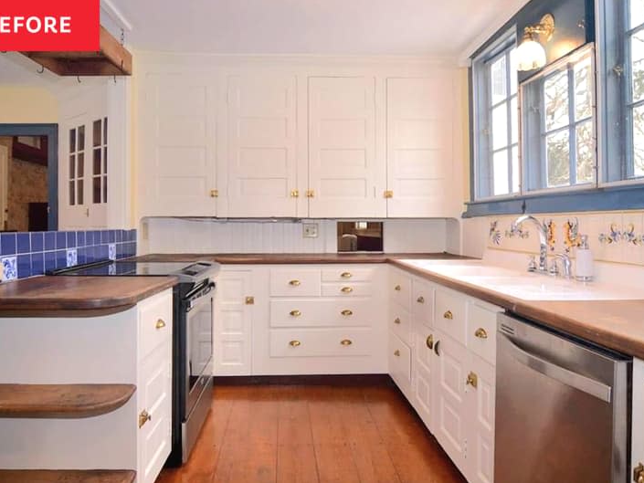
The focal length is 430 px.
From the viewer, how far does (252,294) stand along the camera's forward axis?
290cm

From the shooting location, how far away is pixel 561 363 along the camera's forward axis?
1.10m

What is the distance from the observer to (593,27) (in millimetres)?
1813

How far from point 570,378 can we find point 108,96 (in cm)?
314

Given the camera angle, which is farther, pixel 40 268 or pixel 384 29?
pixel 384 29

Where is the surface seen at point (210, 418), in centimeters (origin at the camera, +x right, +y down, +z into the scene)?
(-63, 101, 246)

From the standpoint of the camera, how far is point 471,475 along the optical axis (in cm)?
164

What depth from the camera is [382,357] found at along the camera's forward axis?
2.96m

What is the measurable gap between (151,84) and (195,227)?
3.53 feet

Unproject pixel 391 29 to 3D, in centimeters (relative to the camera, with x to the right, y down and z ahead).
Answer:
(43, -133, 271)

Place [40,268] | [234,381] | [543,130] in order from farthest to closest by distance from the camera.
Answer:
[234,381] > [543,130] > [40,268]

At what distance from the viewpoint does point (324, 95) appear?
122 inches

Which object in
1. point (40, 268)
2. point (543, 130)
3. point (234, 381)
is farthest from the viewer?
point (234, 381)

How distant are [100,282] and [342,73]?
220 cm

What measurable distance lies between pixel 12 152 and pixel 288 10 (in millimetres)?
4061

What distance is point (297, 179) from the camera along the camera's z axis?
310 cm

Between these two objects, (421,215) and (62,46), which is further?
(421,215)

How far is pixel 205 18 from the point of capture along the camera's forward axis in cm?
256

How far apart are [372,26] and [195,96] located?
1297 mm

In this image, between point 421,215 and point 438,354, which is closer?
point 438,354

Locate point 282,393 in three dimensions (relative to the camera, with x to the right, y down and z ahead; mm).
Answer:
(-256, 992, 2814)

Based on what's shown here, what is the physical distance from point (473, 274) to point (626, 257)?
0.72 metres

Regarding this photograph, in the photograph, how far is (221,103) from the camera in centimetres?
306
